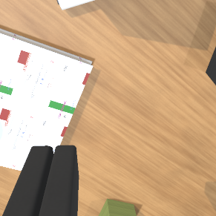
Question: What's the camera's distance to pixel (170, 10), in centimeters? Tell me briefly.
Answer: The range from the camera to pixel (170, 10) is 32 centimetres.

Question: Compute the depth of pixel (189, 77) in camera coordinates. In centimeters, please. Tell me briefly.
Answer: Along the camera's viewing axis, pixel (189, 77) is 36 centimetres out.

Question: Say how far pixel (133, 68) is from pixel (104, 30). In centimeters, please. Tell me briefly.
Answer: Pixel (133, 68) and pixel (104, 30) sit about 4 centimetres from each other.

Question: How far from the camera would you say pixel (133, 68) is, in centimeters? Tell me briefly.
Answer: Measured from the camera, pixel (133, 68) is 35 centimetres away.

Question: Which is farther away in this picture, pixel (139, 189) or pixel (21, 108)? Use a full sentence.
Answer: Of pixel (139, 189) and pixel (21, 108), the one farther from the camera is pixel (139, 189).

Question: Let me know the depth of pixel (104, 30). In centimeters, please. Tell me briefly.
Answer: The depth at pixel (104, 30) is 33 centimetres.

